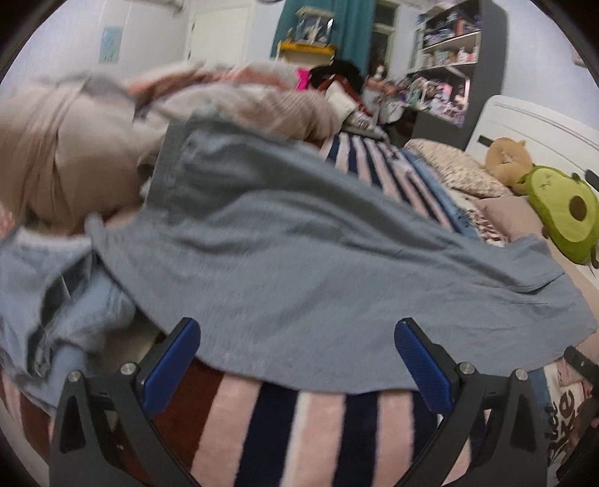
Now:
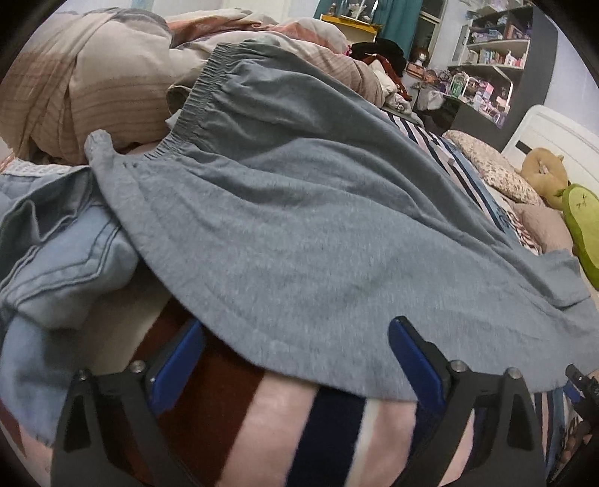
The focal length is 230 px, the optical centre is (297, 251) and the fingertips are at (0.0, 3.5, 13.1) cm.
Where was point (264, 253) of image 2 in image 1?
[220, 294]
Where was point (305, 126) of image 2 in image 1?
[248, 183]
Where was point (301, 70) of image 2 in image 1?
[241, 133]
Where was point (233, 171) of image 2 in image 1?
[195, 232]
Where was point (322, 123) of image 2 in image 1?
[262, 177]
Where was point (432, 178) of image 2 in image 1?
[365, 205]
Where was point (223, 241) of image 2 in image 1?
[191, 288]
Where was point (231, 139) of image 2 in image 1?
[191, 204]
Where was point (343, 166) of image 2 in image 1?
[281, 213]
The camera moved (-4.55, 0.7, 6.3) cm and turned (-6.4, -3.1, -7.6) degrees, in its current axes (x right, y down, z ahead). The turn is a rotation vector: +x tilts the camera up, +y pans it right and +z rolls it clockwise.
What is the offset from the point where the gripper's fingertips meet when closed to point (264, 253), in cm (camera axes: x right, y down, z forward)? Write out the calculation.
Same point in image 1: (220, 294)
Lens distortion: too large to triangulate
Estimated depth ≈ 16.7 cm
Right of the camera = (x − centre x) × depth / focal length = (264 − 297) × 16.7 / 230 = -2.4 cm
Down from the camera = (y − centre y) × depth / focal length = (253 − 251) × 16.7 / 230 = 0.1 cm
From the fingertips = (right, down, depth) − fingertips = (-2.4, 0.1, 16.7) − (0.0, 3.5, 13.1) = (-2.4, -3.4, 3.6) cm
Between the fingers? no
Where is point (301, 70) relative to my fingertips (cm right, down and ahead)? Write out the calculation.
Same point in image 1: (241, 133)
Lens distortion: too large to triangulate
Estimated depth ≈ 21.3 cm
Right of the camera ≈ 0.6 cm
Down from the camera ≈ -21.8 cm
From the fingertips = (right, down, depth) − fingertips = (0.6, -21.8, 21.3) − (0.0, 3.5, 13.1) = (0.6, -25.3, 8.2) cm
Between the fingers? no
